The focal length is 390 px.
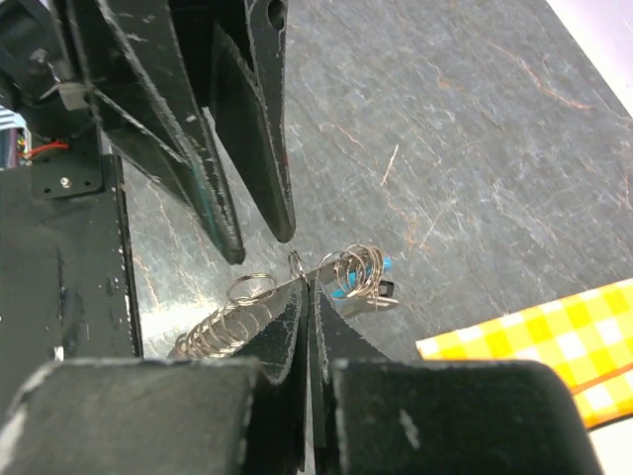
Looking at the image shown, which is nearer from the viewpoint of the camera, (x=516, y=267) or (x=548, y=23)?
(x=516, y=267)

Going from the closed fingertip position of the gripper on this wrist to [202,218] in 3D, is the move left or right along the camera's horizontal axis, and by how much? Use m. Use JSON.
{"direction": "left", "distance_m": 0.037}

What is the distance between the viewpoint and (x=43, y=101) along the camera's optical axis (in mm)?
375

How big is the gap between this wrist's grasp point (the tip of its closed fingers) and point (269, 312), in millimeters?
243

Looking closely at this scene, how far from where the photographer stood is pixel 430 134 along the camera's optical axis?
50.6cm

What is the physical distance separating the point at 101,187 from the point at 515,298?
47.0 centimetres

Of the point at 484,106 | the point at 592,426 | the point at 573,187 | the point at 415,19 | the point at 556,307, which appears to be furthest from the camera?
the point at 415,19

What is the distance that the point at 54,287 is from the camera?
37.4 centimetres

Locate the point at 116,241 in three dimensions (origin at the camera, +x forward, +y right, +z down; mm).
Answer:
(401, -207, 4)

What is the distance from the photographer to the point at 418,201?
0.462 metres

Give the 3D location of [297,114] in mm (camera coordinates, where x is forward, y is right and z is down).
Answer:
(496, -22, -159)

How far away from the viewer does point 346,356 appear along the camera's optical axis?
81 mm

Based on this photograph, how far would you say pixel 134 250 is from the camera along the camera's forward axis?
15.79 inches

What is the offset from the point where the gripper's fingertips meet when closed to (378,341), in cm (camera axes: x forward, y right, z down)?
(24.0, 6.6, 8.3)

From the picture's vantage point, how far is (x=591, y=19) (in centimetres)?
61.0

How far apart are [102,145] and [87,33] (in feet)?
1.216

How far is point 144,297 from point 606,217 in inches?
21.75

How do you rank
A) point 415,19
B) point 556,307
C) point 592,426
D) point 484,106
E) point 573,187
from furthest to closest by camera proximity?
point 415,19
point 484,106
point 573,187
point 556,307
point 592,426

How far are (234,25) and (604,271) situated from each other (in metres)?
0.498

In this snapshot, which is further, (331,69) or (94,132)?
(331,69)

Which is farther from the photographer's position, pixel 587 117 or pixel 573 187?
pixel 587 117

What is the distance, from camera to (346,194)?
45.5 centimetres

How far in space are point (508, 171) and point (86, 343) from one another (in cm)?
51.7

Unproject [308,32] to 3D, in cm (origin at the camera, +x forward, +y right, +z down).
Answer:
(56.0, -1.0, -30.1)

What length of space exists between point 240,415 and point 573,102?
0.685 metres

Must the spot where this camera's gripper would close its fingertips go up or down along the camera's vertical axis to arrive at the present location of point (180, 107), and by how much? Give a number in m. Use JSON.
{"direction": "up", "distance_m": 0.061}

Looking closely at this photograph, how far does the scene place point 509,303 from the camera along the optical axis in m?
0.421
